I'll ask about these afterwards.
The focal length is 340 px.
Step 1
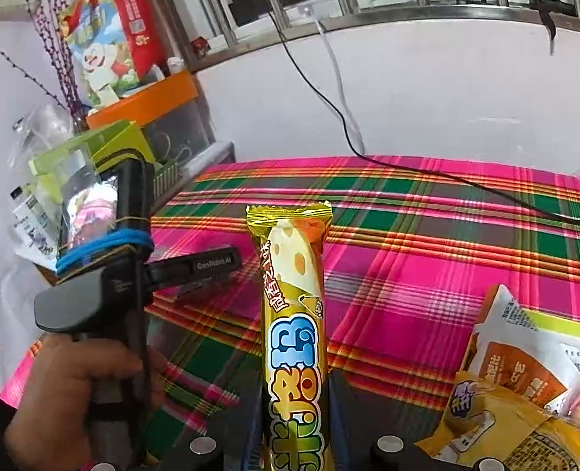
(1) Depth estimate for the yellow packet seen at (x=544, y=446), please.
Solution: 7 cm
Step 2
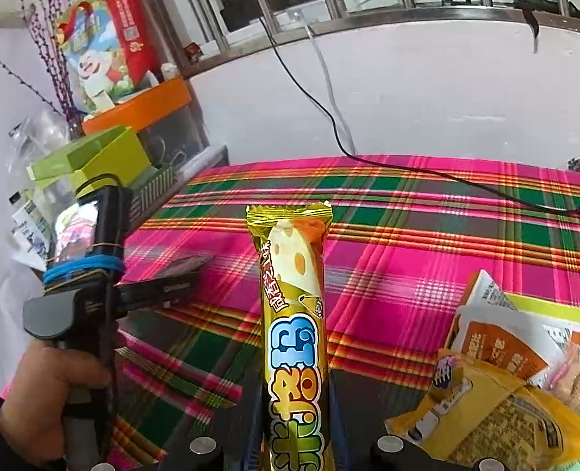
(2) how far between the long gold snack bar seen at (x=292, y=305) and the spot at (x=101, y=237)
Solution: 17 cm
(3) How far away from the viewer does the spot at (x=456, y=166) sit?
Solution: 41 cm
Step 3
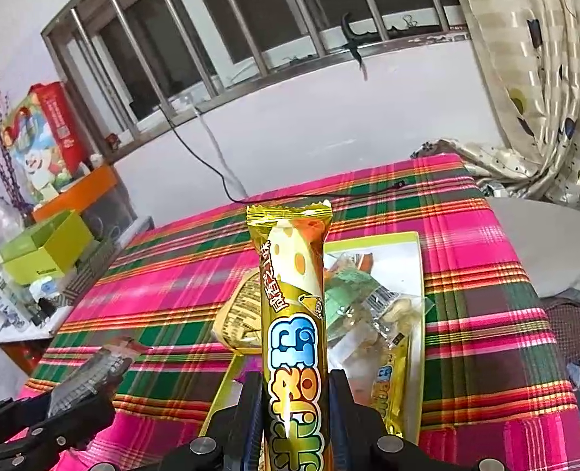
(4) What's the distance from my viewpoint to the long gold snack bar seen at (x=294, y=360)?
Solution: 10 cm
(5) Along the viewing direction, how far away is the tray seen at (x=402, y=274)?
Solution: 32 cm
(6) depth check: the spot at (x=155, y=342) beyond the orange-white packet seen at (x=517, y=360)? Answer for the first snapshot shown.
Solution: yes
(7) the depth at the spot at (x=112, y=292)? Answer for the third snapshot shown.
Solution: 58 cm
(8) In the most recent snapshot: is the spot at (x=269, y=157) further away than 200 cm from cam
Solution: no
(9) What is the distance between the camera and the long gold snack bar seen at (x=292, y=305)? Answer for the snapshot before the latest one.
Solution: 11 cm
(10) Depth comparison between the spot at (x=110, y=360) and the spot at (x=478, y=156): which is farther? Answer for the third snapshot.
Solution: the spot at (x=478, y=156)
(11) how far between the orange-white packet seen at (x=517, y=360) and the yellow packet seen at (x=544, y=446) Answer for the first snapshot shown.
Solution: 7 cm
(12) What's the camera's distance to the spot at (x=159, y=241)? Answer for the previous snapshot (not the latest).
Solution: 48 cm
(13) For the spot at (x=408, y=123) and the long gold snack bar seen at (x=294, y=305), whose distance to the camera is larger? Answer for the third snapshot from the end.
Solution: the spot at (x=408, y=123)
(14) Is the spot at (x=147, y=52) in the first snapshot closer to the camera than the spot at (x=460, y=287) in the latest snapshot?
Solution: no
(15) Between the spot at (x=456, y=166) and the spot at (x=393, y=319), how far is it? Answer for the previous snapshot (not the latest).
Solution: 27 cm
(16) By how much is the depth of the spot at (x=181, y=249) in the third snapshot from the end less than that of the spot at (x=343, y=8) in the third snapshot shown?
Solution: 23 cm
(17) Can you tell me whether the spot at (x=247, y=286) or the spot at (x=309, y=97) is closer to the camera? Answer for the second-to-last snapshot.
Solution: the spot at (x=247, y=286)
